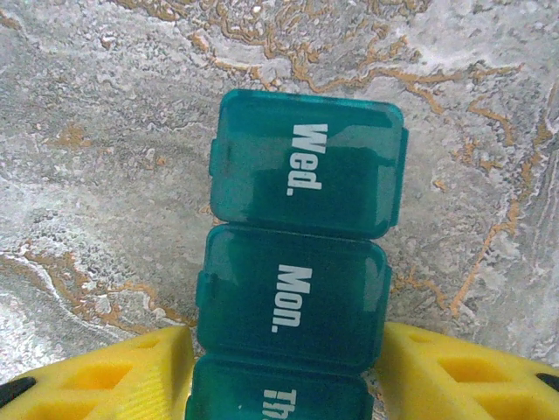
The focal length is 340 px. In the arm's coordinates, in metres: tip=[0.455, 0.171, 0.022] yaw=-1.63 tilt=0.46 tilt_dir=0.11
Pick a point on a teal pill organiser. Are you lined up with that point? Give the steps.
Teal pill organiser: pixel (288, 299)
Where the gripper would land: (284, 339)
Gap right in the image ≈ 0.002 m
Gap up in the image ≈ 0.017 m
Image right, in the arm's axes = (cos(yaw), sin(yaw)) = (cos(-1.63), sin(-1.63)) = (-0.059, -0.998)
Image up, in the arm's axes = (-sin(yaw), cos(yaw)) = (0.998, -0.059)
Move = gap right · image right + gap up · image up = 0.002 · (-0.059, -0.998) + 0.017 · (0.998, -0.059) = (0.017, -0.003) m
New position = tip + move = (0.455, 0.171) + (0.017, -0.003) = (0.472, 0.168) m
Distance to move = √(0.017² + (-0.003)²) = 0.017 m
Lined up (within 0.02 m)? 0.017 < 0.02, so yes
